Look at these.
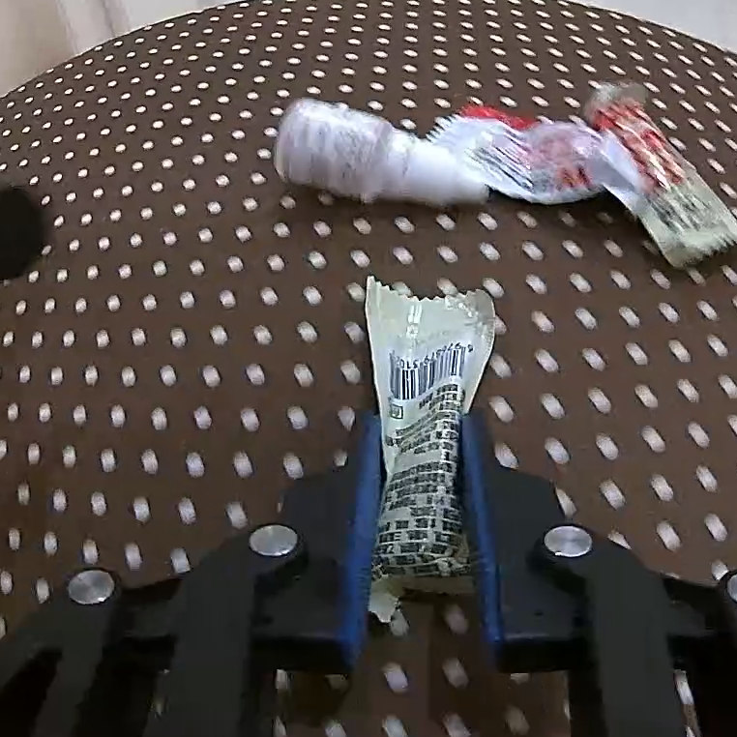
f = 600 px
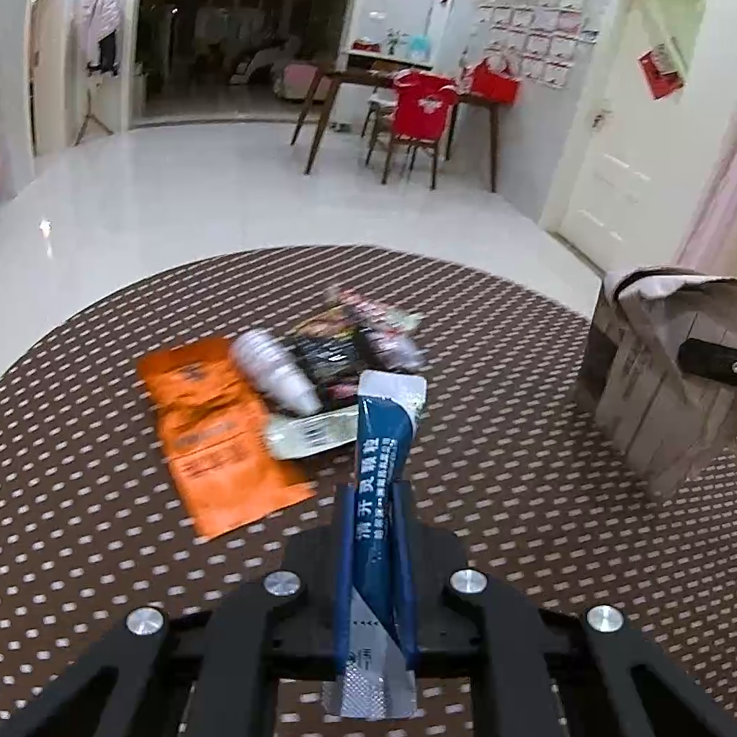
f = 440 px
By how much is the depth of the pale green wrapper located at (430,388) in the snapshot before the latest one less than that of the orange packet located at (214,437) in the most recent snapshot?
0.097m.
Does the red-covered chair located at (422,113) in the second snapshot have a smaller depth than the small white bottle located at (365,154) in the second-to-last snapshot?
No.
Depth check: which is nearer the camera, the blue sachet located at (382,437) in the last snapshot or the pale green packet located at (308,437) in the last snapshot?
The blue sachet.
